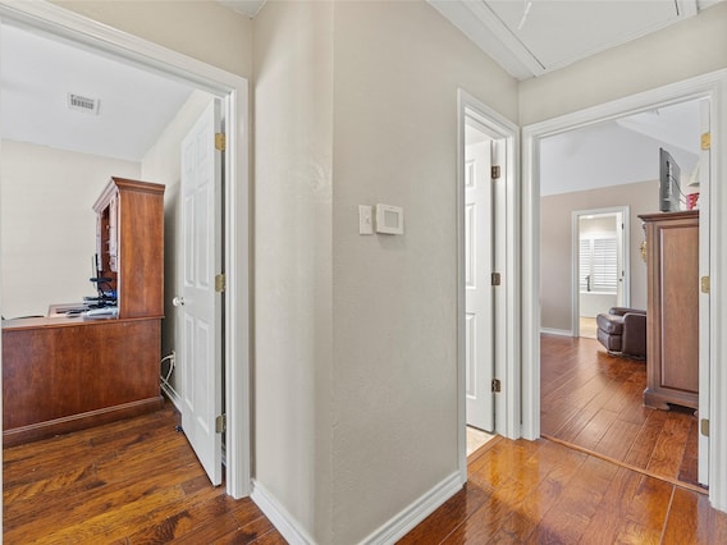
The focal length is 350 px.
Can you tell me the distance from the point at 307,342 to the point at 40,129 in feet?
13.1

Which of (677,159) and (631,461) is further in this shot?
(677,159)

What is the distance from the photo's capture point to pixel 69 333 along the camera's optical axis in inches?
104

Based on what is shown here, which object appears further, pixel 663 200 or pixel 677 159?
pixel 677 159

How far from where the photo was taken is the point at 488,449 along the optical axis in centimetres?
233

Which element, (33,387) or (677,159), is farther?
(677,159)

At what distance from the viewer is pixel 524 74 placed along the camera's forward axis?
2428 mm

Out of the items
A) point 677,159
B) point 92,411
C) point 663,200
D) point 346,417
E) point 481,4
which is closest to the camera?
point 346,417

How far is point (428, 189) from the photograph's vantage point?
1763mm

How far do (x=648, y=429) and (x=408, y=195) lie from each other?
2.61 metres

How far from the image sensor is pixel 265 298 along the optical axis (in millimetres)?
1762

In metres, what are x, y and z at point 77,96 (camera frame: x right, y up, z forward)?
(-2.27, 1.40, 2.77)

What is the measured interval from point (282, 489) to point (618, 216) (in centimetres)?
761

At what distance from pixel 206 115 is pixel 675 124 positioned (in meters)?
4.41

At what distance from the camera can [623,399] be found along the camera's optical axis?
3.20 metres

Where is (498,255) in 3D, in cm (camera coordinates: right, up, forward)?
(95, 12, 250)

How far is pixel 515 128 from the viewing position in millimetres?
2439

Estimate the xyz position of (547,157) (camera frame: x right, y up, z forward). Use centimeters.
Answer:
(303, 189, 585)

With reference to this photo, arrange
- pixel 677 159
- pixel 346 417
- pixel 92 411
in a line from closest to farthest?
pixel 346 417 → pixel 92 411 → pixel 677 159

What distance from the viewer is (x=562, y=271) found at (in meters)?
6.33

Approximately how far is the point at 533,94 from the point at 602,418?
2.51 meters

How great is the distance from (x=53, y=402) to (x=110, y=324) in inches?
25.2

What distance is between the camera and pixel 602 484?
196 centimetres
